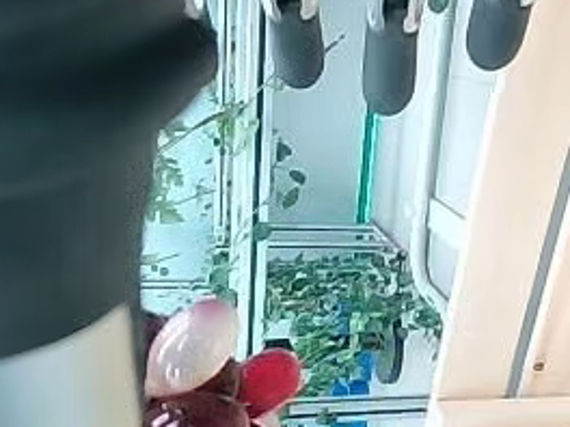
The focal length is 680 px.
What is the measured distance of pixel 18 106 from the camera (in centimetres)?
5.5

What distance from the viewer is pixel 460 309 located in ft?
1.45

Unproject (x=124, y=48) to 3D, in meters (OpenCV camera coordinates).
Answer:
(-0.014, -0.014, 0.058)

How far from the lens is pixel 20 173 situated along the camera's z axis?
0.191 feet

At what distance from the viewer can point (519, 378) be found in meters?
0.47

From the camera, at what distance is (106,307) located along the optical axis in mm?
72

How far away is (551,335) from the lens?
460mm

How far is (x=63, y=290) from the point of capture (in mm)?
67

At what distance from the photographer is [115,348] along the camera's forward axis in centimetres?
7.6

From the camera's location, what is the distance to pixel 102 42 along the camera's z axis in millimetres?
57
